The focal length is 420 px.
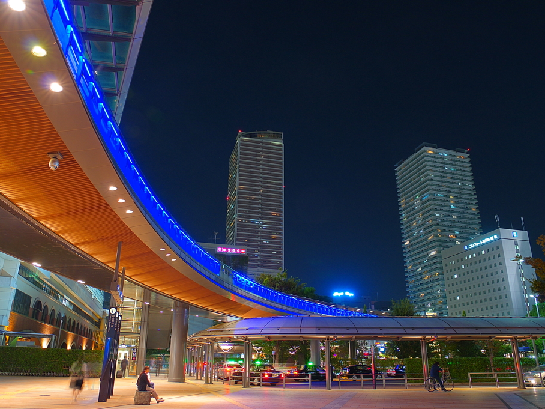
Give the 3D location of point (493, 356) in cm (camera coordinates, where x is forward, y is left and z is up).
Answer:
(4246, -2193, -1508)

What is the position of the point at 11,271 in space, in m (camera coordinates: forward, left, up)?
(44.34, 27.97, -7.13)

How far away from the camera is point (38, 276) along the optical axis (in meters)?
54.6

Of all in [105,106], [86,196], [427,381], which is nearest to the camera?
[105,106]

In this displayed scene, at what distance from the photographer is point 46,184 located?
41.1 feet

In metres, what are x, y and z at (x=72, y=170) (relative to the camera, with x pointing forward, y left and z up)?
(11.81, 5.68, 0.95)

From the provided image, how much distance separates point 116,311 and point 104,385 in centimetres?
283

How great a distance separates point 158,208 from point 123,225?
2240 millimetres

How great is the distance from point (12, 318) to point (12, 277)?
4778 mm

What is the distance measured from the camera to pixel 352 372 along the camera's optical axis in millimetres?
36356

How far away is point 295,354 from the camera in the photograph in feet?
197

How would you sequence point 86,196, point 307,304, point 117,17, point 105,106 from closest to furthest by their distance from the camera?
point 105,106 < point 86,196 < point 117,17 < point 307,304

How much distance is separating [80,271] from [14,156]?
13.8 m

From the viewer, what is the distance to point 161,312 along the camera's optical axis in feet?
133

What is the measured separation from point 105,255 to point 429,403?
15.7 m

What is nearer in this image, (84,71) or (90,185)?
(84,71)

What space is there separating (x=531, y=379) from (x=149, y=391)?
2713 centimetres

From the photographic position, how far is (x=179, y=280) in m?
26.5

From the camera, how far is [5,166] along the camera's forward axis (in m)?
11.3

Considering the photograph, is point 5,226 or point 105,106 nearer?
point 105,106

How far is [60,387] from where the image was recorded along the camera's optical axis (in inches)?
905

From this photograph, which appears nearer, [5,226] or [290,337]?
[5,226]

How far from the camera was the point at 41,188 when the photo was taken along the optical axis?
12.8 metres
